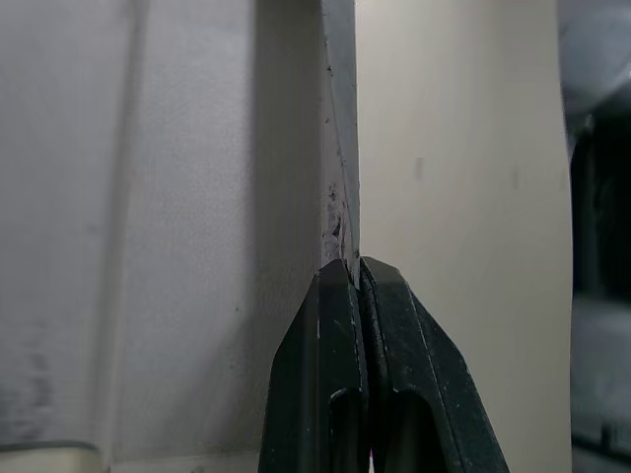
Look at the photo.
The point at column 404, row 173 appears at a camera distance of 5 inches.
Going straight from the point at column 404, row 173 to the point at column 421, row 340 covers 3 inches.
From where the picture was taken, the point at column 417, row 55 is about 6 inches away.
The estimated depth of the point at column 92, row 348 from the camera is 4 inches.
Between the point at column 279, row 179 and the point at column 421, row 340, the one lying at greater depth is the point at column 279, row 179.
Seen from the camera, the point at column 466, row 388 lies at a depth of 2 inches.
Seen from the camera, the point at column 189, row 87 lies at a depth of 5 inches.
